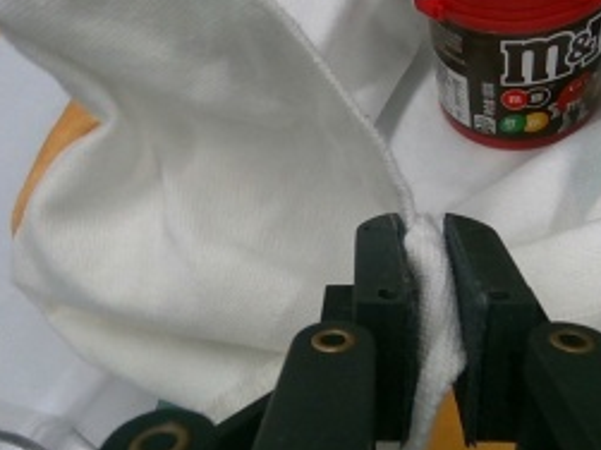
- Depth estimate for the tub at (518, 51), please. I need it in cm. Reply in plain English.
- The tub at (518, 51) is at a depth of 15.3cm.
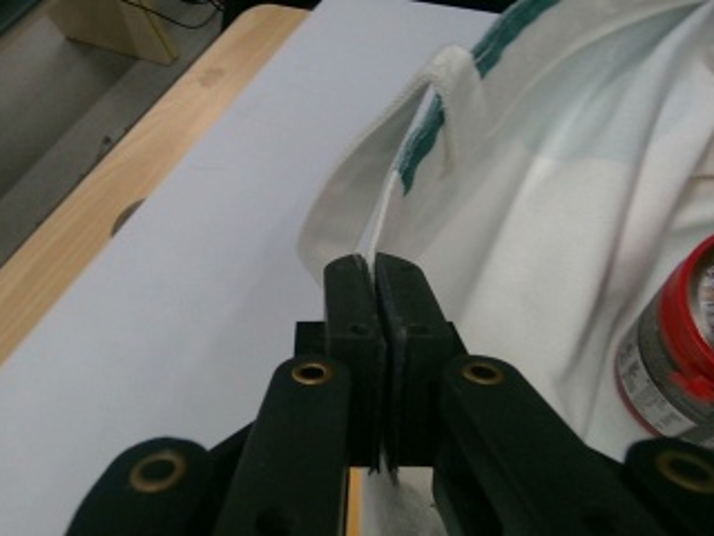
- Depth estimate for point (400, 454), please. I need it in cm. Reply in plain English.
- Point (400, 454) is at a depth of 8.2cm.
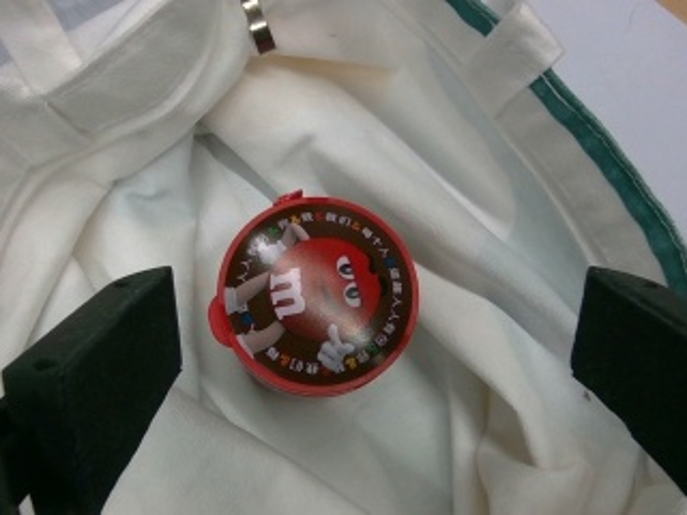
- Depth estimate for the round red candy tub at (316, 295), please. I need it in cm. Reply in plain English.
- The round red candy tub at (316, 295) is at a depth of 14.4cm.
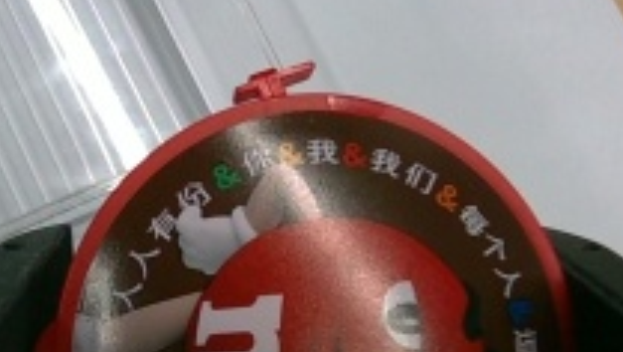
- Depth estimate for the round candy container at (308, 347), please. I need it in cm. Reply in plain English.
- The round candy container at (308, 347) is at a depth of 6.8cm.
